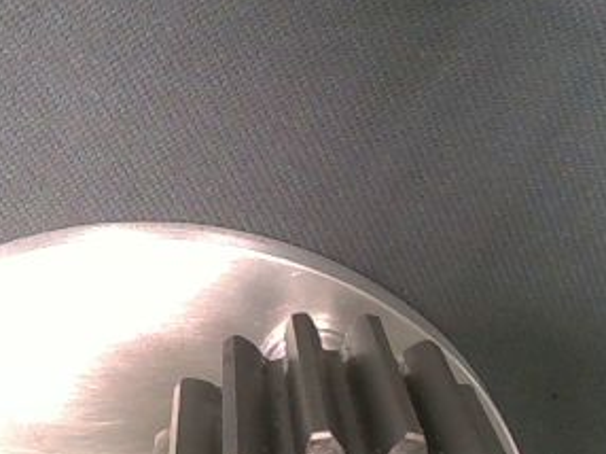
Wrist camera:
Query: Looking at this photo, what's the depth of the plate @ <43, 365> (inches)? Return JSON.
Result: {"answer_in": 5.0}
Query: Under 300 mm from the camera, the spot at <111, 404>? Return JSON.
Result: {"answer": true}
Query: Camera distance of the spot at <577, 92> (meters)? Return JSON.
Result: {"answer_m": 0.125}
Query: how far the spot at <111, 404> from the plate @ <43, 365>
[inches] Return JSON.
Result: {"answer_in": 0.5}
